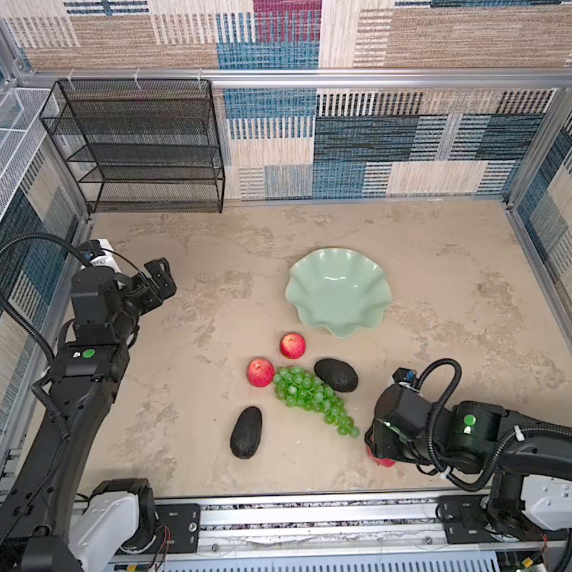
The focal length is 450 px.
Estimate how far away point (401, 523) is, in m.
0.765
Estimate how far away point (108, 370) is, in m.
0.561
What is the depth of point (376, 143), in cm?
114.4
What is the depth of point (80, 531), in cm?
53.3
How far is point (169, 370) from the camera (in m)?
0.938
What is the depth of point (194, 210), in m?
1.228
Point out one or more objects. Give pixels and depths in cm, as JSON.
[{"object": "black wire mesh shelf", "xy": [123, 145], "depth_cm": 112.5}]
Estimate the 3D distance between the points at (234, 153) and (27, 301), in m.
0.594
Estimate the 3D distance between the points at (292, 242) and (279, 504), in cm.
59.0
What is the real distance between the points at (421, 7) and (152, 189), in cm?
78.2
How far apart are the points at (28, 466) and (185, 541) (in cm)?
39.7
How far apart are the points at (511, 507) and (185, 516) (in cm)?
51.2
